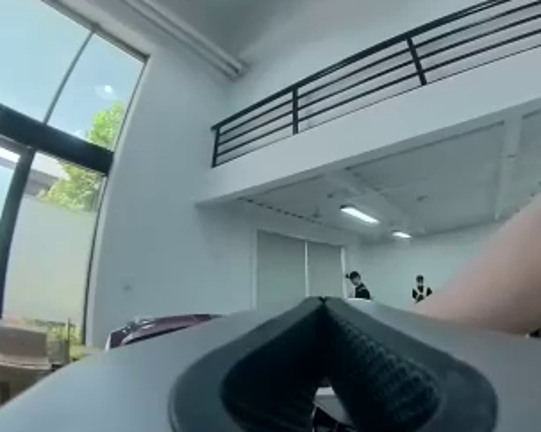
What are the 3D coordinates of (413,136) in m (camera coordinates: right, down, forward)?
(1.210, -0.657, 2.021)

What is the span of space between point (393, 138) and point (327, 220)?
3.599m

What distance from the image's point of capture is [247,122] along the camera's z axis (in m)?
3.798

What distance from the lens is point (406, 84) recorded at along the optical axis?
2306 millimetres

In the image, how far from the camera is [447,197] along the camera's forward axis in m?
3.993

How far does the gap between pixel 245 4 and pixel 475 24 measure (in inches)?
150.97

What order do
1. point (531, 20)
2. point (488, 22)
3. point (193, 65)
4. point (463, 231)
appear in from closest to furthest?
point (531, 20), point (488, 22), point (193, 65), point (463, 231)

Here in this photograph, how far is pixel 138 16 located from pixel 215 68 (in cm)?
156.3

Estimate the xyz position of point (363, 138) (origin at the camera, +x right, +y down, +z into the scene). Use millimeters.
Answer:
(862, -718, 2347)

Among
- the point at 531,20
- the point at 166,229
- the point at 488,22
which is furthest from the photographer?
the point at 166,229

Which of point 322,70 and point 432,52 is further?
point 322,70

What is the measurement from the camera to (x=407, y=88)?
7.541 feet

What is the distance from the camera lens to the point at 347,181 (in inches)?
126.03

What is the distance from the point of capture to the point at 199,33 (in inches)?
143.47

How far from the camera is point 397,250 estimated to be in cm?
681.7

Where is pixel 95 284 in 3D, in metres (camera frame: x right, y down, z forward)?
(-1.927, 0.798, 2.834)

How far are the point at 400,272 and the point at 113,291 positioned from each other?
6399 millimetres

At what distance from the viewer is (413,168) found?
3094mm

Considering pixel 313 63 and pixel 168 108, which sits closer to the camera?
pixel 313 63

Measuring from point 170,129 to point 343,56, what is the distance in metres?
2.621

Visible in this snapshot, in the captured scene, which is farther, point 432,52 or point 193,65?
point 193,65

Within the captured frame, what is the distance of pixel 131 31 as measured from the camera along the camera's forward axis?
323.0 cm

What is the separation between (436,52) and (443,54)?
0.252ft
